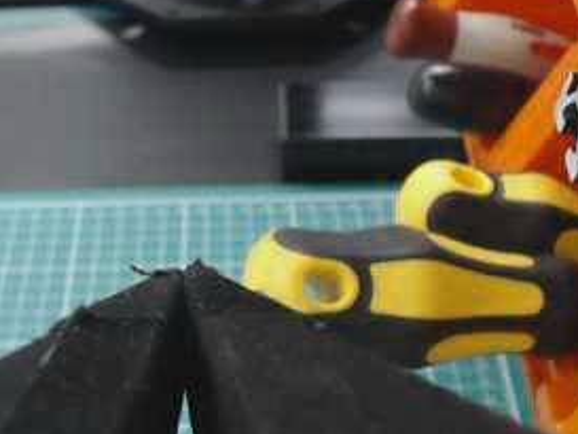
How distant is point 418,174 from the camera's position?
31.8 centimetres

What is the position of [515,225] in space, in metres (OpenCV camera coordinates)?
(0.050, 0.002, 0.314)

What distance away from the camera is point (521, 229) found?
31.4 cm

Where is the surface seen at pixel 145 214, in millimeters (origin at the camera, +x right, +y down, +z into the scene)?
(-62, -1, 594)

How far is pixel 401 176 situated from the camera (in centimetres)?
61.1

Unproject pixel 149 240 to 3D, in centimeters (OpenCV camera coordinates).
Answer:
(-5.9, 1.0, 58.0)

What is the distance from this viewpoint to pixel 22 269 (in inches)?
22.21

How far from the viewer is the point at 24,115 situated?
2.153 ft

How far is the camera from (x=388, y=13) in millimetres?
732

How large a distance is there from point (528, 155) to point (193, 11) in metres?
0.380

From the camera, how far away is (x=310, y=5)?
2.314ft

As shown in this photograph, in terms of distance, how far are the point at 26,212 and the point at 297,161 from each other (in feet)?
0.397

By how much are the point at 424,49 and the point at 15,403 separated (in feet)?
0.991

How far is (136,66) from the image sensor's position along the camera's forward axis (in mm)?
690

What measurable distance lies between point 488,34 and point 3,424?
0.313 metres

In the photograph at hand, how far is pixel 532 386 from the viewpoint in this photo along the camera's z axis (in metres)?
0.318

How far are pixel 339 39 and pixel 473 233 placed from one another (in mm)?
409
